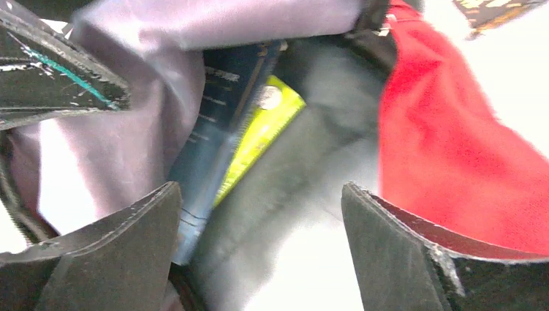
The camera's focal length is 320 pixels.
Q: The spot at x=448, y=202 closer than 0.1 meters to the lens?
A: no
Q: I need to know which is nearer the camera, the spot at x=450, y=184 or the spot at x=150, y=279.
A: the spot at x=150, y=279
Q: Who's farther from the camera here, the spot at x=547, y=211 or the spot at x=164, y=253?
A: the spot at x=547, y=211
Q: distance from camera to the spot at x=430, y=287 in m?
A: roughly 0.072 meters
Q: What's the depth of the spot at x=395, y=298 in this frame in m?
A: roughly 0.090 meters
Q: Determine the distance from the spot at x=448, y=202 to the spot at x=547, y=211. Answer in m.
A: roughly 0.052 meters
